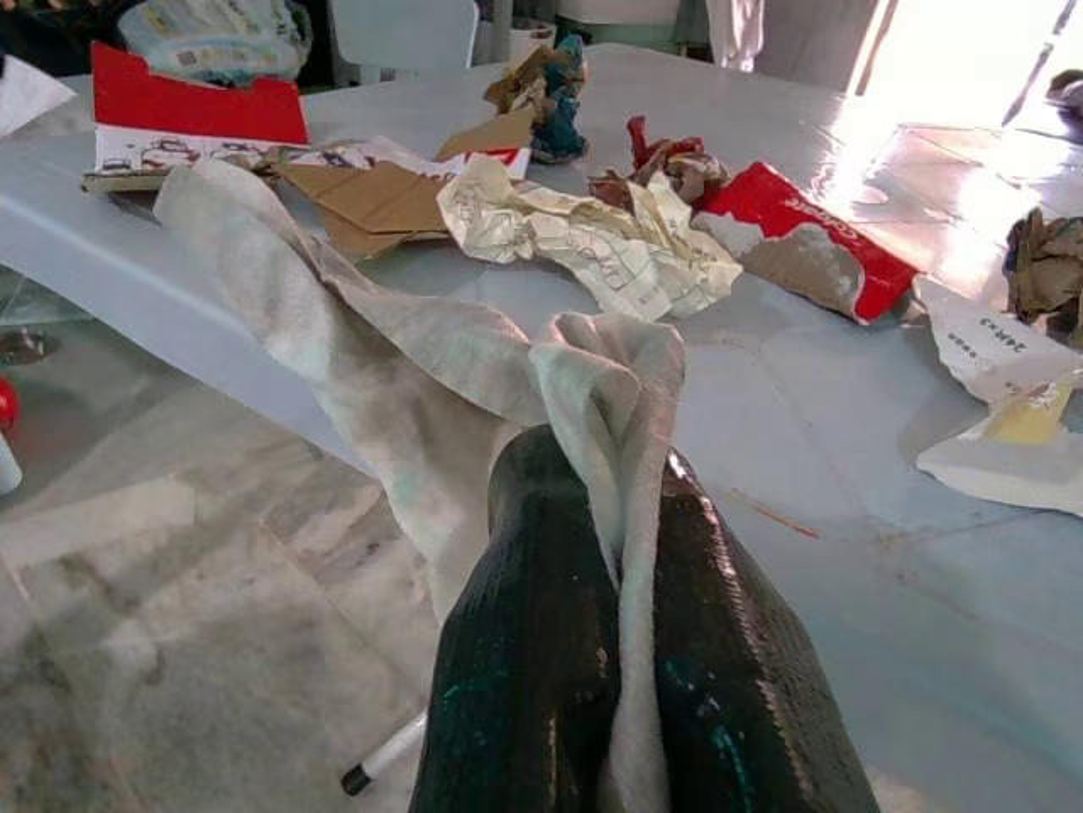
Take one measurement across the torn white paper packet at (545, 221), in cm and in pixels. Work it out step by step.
Physical size ≈ 13.4 cm
Opposite edges: (438, 196), (740, 268)
Size in the image = √((740 - 438)² + (268 - 196)²) = 310 px
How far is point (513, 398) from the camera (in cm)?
11.1
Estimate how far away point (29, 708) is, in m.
0.847
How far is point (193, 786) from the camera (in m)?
0.802
